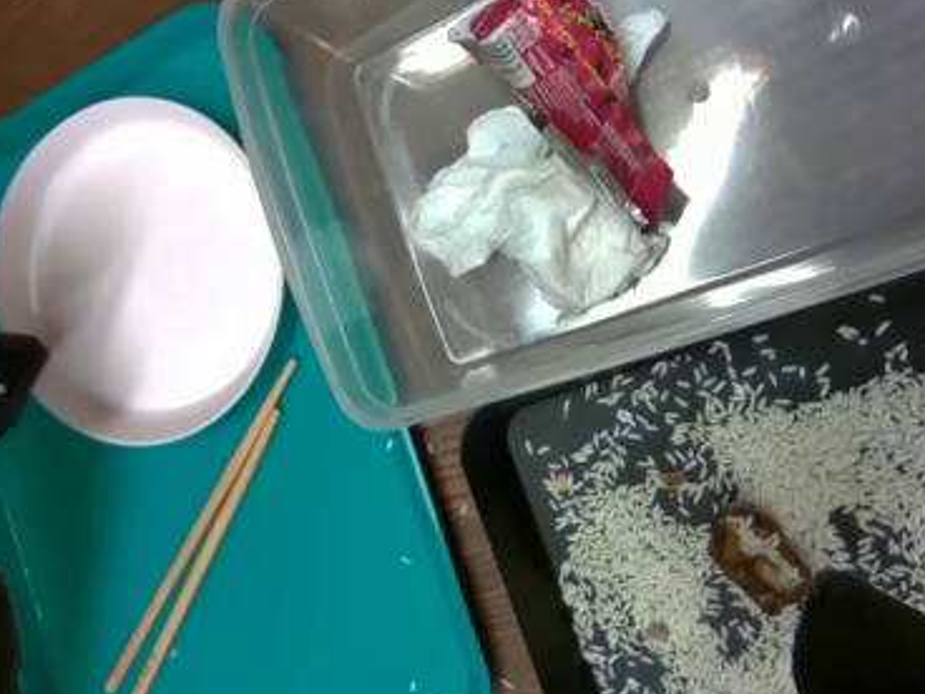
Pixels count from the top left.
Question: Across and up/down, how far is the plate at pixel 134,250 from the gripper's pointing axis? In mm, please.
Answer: 156 millimeters to the left, 89 millimeters down

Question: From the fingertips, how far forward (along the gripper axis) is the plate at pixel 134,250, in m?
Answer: ~0.37 meters

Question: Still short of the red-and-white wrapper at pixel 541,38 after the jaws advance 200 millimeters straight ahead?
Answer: yes

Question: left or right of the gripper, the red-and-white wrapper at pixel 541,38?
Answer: right

